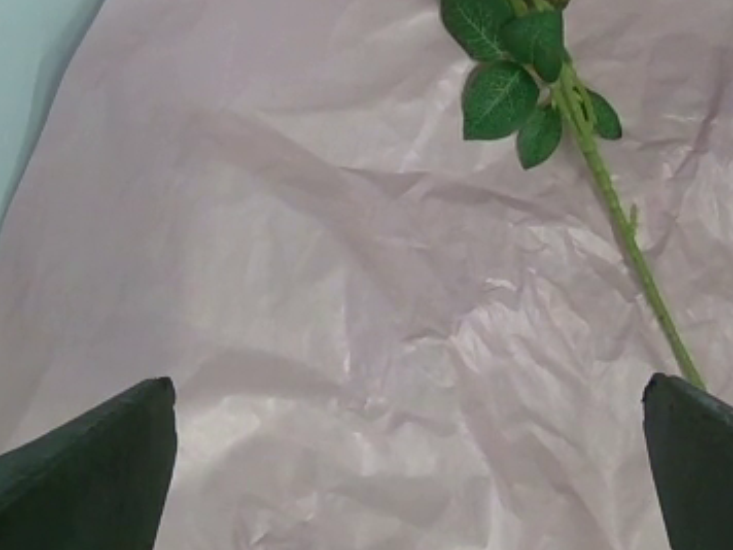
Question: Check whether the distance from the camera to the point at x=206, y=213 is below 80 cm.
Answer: yes

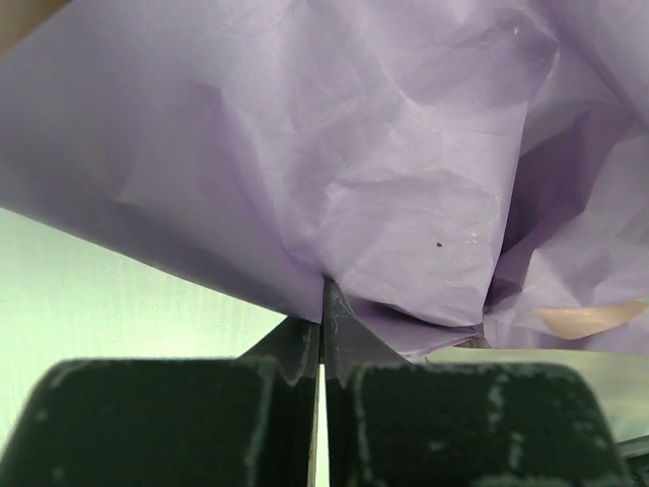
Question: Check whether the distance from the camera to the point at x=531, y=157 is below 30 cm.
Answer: yes

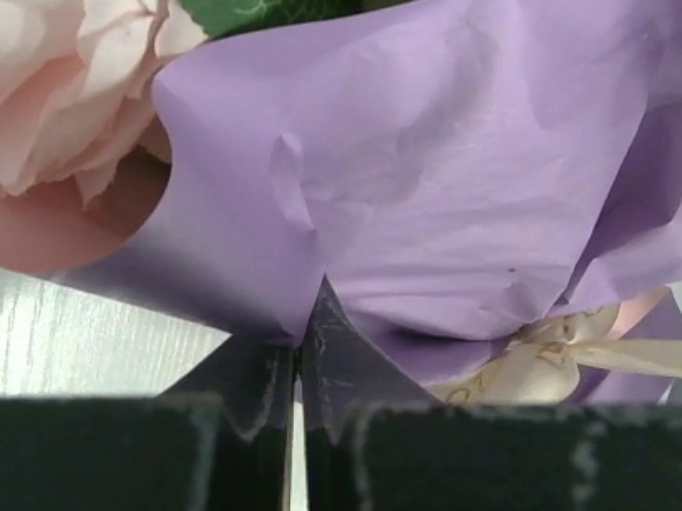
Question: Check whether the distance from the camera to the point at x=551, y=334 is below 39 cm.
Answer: yes

